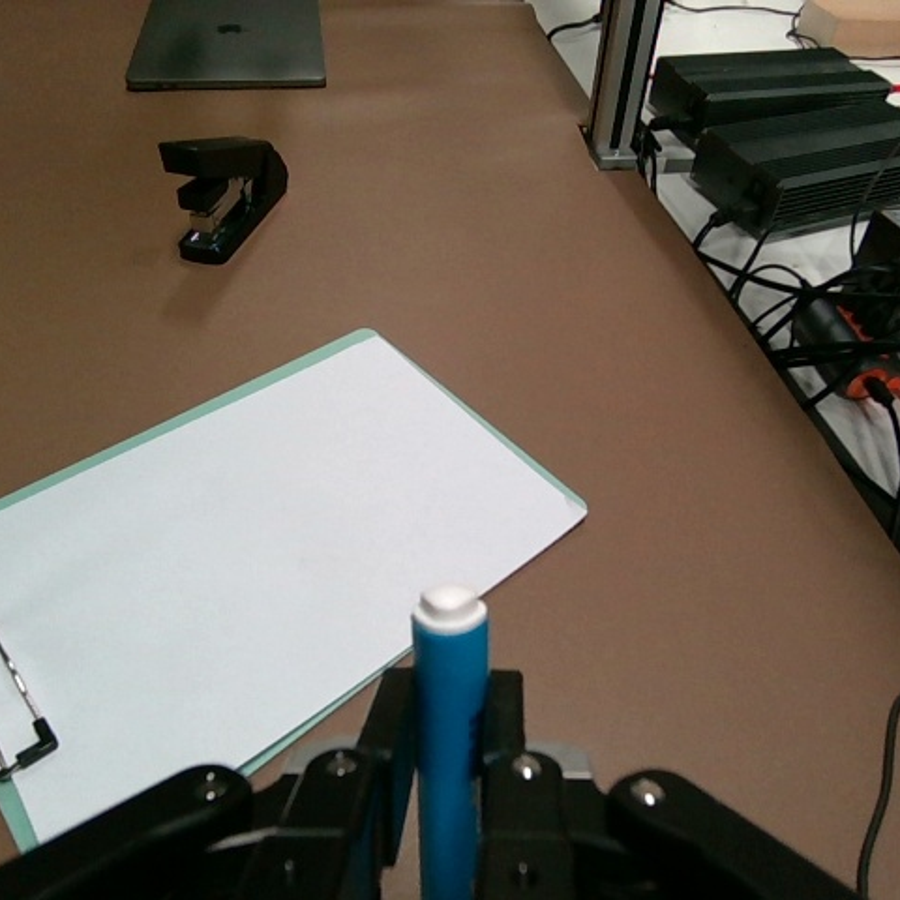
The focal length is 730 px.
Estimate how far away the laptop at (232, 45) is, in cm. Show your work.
Physical span ≈ 21.3 cm
Edge pixels: (135, 45), (321, 45)
Span in the image = 321 - 135 = 186 px
Depth = focal length * physical span / span in the image = 730 * 21.3 / 186 = 83.6 cm
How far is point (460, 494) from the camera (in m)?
0.429
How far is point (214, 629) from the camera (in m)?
0.358
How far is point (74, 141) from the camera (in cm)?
69.1
